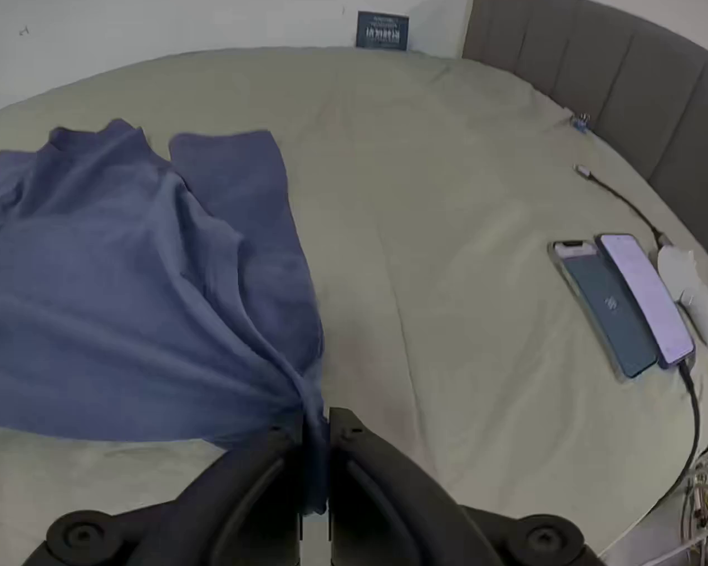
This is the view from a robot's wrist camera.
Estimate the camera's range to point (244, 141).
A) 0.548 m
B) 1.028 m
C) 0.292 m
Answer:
C) 0.292 m
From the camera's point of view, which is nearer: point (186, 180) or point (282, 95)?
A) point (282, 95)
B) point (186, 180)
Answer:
B) point (186, 180)
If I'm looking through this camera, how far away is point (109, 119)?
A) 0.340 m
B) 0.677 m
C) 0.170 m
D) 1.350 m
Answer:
A) 0.340 m
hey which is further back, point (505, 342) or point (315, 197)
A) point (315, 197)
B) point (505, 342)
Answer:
A) point (315, 197)
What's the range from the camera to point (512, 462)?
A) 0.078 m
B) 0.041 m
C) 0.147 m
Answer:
C) 0.147 m
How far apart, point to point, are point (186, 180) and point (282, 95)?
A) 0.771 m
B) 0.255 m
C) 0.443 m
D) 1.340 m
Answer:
B) 0.255 m
